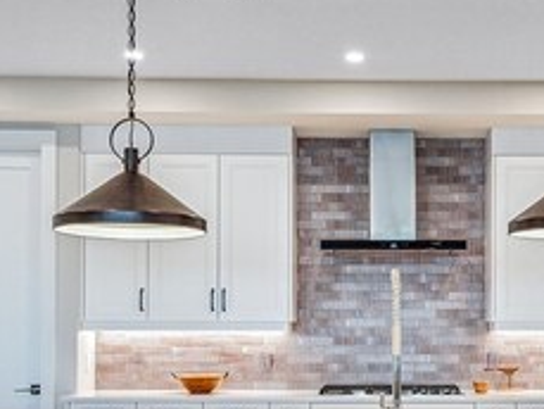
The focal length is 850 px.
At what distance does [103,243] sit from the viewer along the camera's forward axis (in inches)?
206

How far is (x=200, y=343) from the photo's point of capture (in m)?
5.43

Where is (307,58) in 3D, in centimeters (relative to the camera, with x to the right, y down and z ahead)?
(20, -72, 444)

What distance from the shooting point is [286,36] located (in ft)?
13.5

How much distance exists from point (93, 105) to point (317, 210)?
1.45 m

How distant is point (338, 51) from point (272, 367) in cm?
209

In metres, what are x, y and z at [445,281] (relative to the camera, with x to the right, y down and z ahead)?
(1.11, 0.49, 5.33)

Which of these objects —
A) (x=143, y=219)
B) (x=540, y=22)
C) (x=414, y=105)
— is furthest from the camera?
(x=414, y=105)

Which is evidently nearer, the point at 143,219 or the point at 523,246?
the point at 143,219

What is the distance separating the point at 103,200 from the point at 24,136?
8.24ft

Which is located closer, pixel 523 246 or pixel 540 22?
pixel 540 22

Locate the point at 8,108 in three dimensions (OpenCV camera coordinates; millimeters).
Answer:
(-1417, -501, 5059)

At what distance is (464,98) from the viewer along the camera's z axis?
480cm

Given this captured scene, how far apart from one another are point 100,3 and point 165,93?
1.18 m

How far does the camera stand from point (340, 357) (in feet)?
17.5

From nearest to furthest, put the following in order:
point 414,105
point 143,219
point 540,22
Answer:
point 143,219
point 540,22
point 414,105

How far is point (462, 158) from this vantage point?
5.40 m

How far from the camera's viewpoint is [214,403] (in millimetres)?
4845

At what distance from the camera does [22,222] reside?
17.3 ft

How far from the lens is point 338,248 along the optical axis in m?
5.06

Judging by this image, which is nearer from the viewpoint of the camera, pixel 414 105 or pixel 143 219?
pixel 143 219

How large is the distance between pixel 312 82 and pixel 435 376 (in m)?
1.96

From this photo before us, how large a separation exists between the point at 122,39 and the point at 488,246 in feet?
7.78
